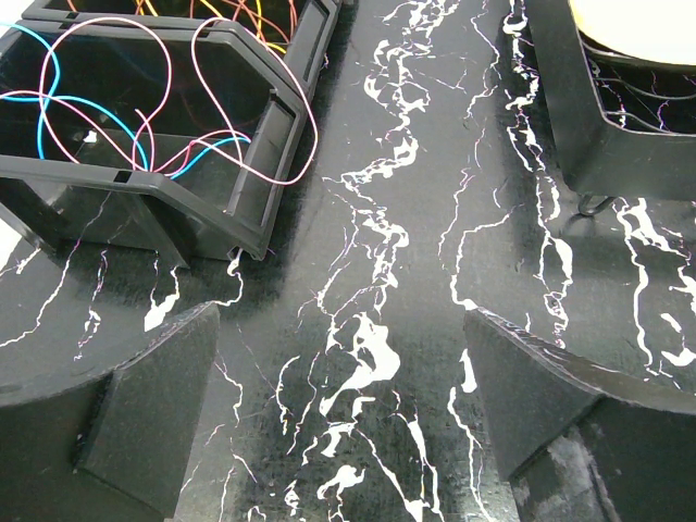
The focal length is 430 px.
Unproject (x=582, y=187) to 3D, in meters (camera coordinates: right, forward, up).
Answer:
(0.136, 0.246, 0.045)

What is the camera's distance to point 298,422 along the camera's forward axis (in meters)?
0.21

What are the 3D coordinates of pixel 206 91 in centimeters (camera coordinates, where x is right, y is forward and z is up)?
(-9.5, 27.7, 11.4)

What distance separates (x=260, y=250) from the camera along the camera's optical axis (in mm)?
231

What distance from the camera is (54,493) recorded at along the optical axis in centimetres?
6.9

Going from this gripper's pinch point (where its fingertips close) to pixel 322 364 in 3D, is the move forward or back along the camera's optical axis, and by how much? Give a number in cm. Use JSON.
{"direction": "forward", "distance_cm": 7.5}

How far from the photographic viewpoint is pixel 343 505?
191 millimetres

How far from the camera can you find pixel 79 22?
257 mm

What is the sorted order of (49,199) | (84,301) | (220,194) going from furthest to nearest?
(220,194)
(84,301)
(49,199)

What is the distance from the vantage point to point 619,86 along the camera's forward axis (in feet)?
1.00

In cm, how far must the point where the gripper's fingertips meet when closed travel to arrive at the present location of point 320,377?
8.3

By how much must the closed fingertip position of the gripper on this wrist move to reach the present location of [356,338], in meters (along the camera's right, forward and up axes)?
(0.005, 0.082, -0.021)

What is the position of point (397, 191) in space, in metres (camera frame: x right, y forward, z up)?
(0.032, 0.283, 0.049)

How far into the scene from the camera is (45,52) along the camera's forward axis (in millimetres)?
265

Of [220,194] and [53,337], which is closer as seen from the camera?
[53,337]

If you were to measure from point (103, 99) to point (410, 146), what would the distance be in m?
0.22

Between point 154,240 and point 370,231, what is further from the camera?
point 370,231

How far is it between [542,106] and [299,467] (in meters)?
0.30

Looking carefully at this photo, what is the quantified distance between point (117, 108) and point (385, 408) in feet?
0.90

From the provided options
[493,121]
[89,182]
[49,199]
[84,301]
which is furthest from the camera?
[493,121]

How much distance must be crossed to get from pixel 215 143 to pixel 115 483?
0.873 ft

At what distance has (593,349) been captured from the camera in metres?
0.22

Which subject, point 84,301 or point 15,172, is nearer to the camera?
point 15,172

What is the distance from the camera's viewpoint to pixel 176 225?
8.86 inches

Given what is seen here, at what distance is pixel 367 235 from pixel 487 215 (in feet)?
0.26

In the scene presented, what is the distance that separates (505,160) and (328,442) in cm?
21.7

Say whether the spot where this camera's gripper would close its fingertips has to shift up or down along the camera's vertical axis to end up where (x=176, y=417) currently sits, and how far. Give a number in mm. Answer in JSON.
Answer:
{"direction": "down", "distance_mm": 21}
